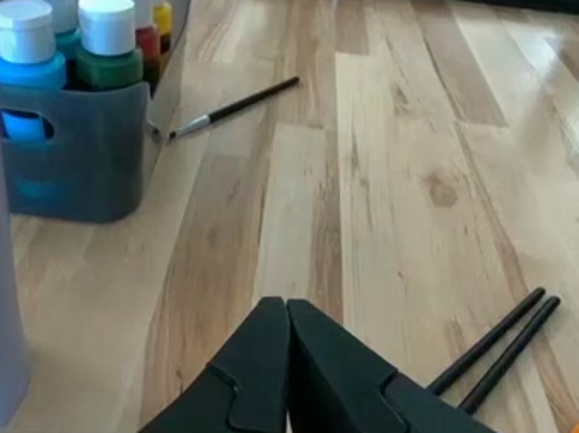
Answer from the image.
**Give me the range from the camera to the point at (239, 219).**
31.2 centimeters from the camera.

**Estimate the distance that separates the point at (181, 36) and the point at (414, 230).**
19.3 centimeters or so.

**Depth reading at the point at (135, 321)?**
Approximately 24.5 centimeters.

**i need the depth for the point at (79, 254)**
It's about 27.2 centimeters away.

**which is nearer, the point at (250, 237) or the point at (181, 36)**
The point at (250, 237) is nearer.

